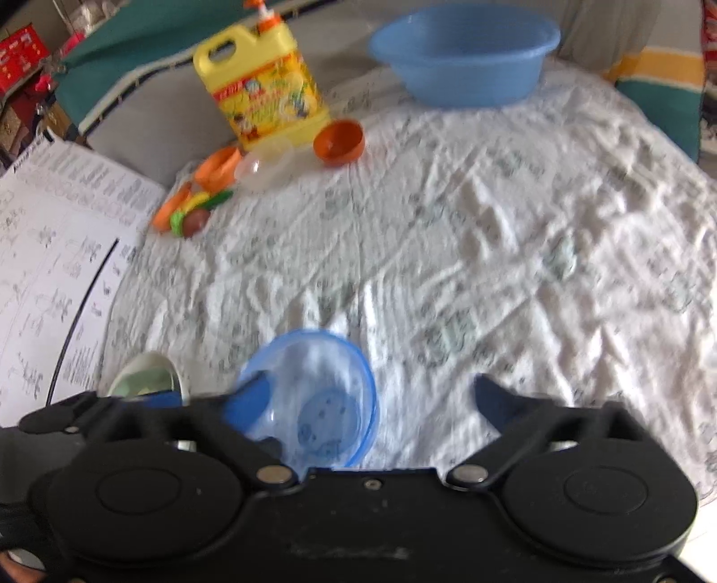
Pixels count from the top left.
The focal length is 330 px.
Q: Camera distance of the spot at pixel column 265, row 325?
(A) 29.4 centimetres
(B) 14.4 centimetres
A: (A)
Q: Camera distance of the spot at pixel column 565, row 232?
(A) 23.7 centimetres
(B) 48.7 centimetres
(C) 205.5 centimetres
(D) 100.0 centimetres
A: (A)
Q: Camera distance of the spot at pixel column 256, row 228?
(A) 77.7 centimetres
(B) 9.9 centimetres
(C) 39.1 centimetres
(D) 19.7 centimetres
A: (C)
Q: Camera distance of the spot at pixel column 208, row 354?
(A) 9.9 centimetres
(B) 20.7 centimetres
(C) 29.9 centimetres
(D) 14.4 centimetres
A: (C)
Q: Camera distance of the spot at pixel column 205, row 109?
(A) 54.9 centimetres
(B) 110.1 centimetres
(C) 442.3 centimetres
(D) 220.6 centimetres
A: (A)
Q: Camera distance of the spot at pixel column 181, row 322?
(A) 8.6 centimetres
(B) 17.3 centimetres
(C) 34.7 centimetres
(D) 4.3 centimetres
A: (C)
